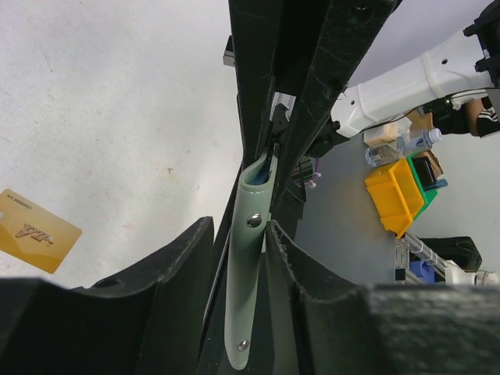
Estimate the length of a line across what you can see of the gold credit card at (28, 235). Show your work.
True size ≈ 5.3 cm
Endpoints: (16, 257), (43, 209)
Apparent size = sqrt((43 - 16)^2 + (257 - 209)^2) = 55 px
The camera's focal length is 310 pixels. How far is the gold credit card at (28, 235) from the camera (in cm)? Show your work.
Distance from the camera = focal length * true size / apparent size = 310 * 5.3 / 55 = 29.9 cm
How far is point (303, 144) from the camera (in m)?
0.155
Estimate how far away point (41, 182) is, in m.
0.331
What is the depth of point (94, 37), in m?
0.410
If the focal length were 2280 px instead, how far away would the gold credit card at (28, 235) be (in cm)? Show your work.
Distance from the camera = focal length * true size / apparent size = 2280 * 5.3 / 55 = 219.7 cm
